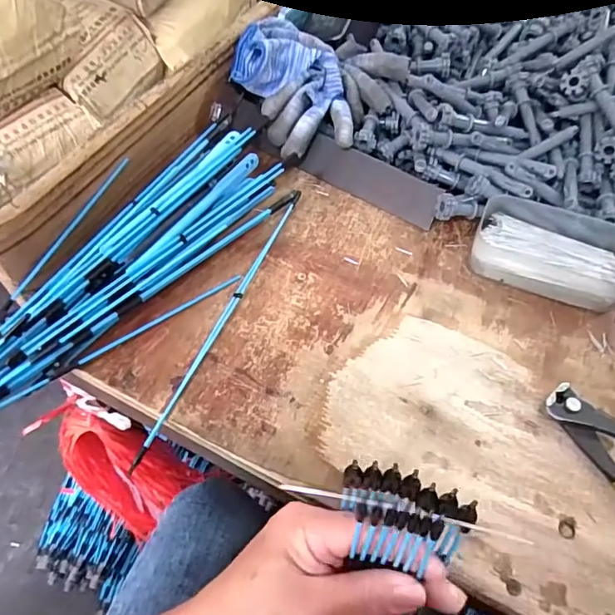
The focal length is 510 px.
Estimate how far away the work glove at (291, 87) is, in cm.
45.6
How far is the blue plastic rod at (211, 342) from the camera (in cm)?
38.5
